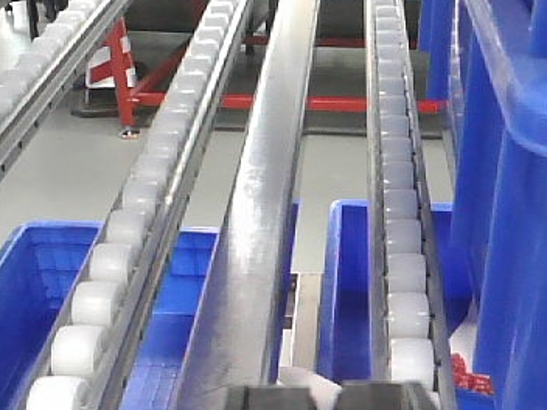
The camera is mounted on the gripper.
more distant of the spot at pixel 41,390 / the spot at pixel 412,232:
the spot at pixel 412,232
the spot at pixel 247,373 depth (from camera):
0.342 m
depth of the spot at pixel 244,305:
0.388 m
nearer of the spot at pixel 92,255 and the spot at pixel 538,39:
the spot at pixel 538,39
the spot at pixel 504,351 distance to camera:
0.315 m
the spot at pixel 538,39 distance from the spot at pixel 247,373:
0.187 m
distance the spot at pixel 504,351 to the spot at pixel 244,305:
0.133 m
